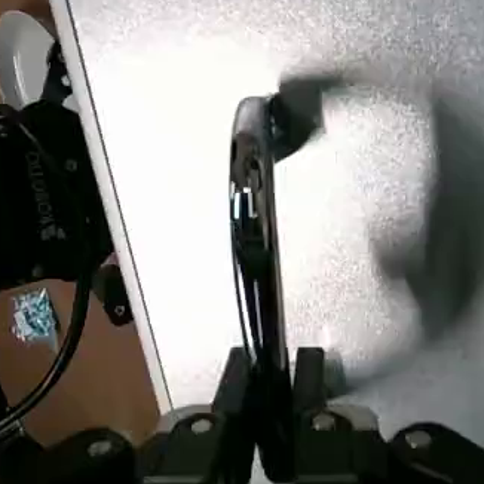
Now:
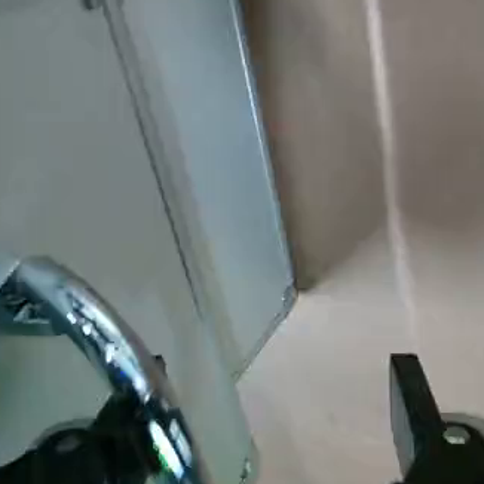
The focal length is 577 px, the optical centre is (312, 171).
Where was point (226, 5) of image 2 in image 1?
out of view
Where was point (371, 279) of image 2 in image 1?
out of view
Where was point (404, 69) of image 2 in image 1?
out of view
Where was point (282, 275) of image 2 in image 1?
out of view
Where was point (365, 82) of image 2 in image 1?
out of view
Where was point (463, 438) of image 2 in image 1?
on the gripper
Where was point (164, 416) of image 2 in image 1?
on the gripper
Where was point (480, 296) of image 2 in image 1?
out of view
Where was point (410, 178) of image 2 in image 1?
out of view
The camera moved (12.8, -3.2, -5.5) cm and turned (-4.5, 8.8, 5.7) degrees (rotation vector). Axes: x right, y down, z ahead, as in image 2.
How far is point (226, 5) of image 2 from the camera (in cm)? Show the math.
Same point in image 1: out of view, so can't triangulate
Depth by eye ~ 28.5 cm
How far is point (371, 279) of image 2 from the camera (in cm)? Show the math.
Same point in image 1: out of view, so can't triangulate
Depth by eye ~ 35.2 cm
